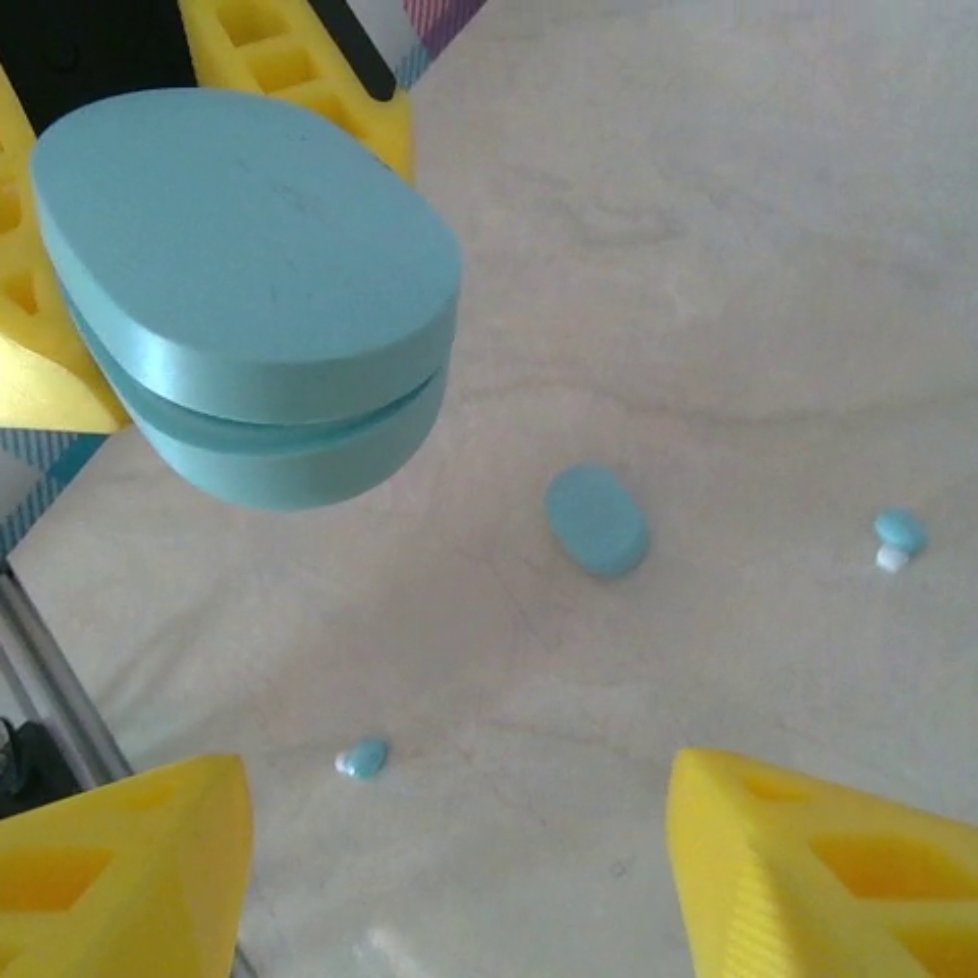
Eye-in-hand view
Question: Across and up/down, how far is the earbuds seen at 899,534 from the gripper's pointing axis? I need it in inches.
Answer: right by 7.6 inches, down by 3.7 inches

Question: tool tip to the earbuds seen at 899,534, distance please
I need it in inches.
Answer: 12.5 inches

